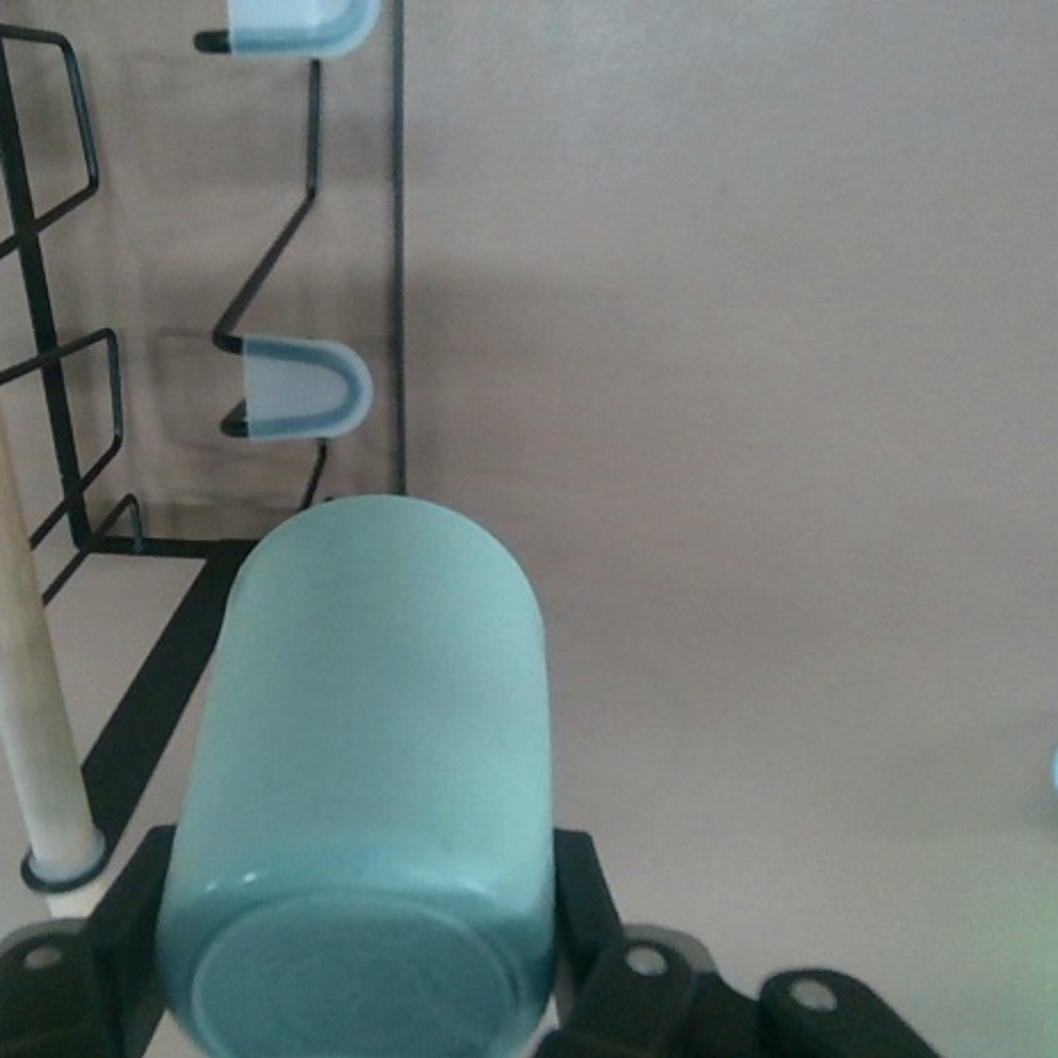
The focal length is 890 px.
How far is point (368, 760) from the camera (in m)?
0.121
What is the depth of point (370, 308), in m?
0.308
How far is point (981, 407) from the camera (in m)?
0.313
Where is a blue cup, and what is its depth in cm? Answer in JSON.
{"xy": [354, 945], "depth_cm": 11.3}
